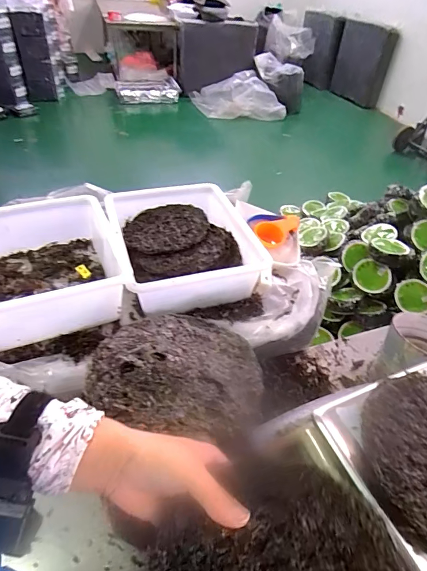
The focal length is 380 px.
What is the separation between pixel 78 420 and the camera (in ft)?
1.04

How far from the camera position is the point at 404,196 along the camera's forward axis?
2.09 meters

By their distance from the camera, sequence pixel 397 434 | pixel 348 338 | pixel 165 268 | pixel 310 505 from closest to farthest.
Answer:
1. pixel 310 505
2. pixel 397 434
3. pixel 165 268
4. pixel 348 338

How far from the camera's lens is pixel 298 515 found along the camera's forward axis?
0.30 m

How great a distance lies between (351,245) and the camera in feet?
5.82

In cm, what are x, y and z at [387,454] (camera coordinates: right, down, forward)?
(19.9, 19.2, 43.1)

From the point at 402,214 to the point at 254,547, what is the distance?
74.71 inches

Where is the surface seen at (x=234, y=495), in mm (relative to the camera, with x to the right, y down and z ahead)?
(17, 165, 304)

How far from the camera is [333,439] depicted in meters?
0.47

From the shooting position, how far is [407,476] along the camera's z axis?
41.5 centimetres

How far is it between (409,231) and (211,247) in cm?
135.9

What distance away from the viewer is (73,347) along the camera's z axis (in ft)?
2.20

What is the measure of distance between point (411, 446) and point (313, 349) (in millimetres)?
506

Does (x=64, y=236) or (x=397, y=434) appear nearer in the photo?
(x=397, y=434)

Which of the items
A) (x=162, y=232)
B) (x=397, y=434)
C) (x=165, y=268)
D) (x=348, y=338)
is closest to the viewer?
(x=397, y=434)

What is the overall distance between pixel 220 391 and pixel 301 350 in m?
0.53

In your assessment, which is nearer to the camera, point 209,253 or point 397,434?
point 397,434

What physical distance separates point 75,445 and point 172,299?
15.66 inches

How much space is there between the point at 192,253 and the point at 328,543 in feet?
1.92

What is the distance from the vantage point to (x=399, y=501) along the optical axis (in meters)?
0.40

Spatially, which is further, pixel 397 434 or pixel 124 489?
pixel 397 434

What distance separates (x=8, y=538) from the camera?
29.2cm

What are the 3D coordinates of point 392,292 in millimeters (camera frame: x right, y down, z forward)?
(815, 30, 1684)
